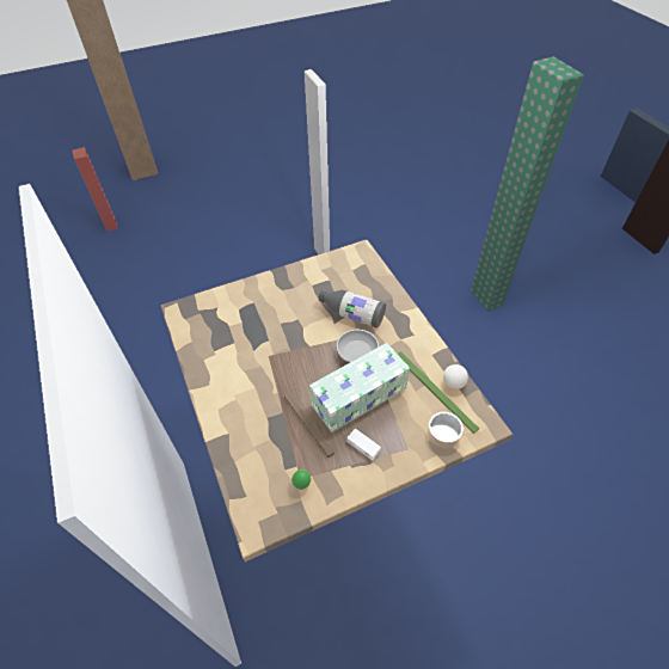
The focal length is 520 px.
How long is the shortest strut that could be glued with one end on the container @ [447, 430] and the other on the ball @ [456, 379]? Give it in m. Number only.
0.078
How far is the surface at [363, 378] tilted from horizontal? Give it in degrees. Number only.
0
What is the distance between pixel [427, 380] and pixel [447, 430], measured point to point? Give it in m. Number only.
0.135
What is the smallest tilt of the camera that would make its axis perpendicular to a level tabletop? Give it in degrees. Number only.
39
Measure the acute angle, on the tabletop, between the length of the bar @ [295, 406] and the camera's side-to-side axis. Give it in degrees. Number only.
56
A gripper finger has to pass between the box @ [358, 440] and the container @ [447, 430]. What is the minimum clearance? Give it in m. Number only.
0.112
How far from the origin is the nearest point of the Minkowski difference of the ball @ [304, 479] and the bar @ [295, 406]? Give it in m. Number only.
0.060
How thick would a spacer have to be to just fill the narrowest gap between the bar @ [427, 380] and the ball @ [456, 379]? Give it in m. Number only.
0.018
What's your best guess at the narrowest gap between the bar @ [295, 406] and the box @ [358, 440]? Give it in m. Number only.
0.039
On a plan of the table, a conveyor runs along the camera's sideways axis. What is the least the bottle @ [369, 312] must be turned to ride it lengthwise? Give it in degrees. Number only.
25
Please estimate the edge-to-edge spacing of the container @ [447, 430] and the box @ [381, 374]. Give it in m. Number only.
0.106
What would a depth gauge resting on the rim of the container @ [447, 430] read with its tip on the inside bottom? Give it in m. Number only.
0.035
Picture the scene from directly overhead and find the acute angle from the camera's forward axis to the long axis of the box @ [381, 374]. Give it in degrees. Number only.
58
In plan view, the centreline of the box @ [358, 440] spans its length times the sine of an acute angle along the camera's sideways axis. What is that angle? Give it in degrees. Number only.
49
